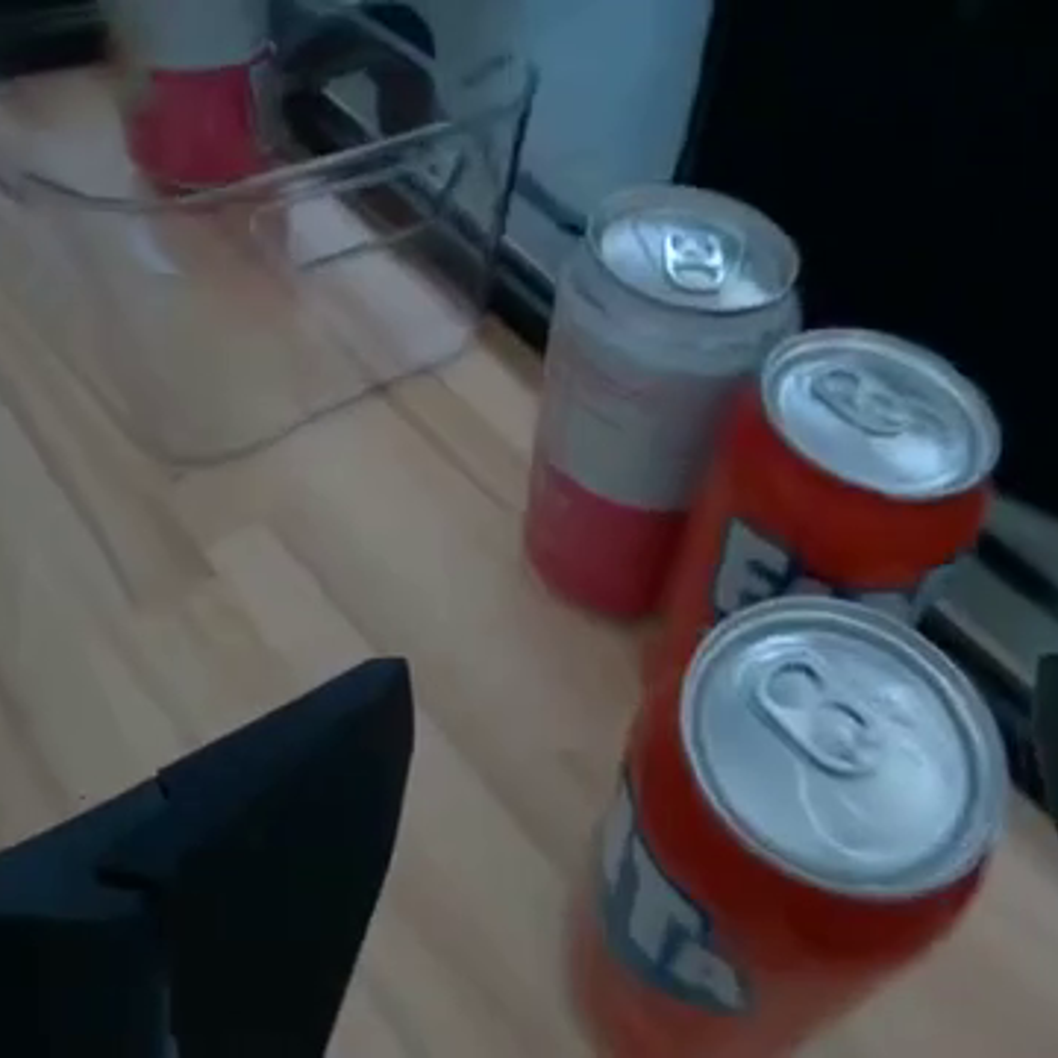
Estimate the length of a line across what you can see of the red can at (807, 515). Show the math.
Actual size ~ 5.6 cm
Opposite edges: (707, 479), (948, 566)
Size in the image = sqrt((948 - 707)**2 + (566 - 479)**2) = 256 px
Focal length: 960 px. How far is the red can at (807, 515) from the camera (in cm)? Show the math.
Distance from the camera = focal length * actual size / size in the image = 960 * 5.6 / 256 = 21.0 cm
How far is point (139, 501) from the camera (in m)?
0.313
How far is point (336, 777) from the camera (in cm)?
8.6
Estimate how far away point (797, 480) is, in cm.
19.8
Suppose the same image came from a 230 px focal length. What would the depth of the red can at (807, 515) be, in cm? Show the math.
Distance from the camera = focal length * actual size / size in the image = 230 * 5.6 / 256 = 5.0 cm
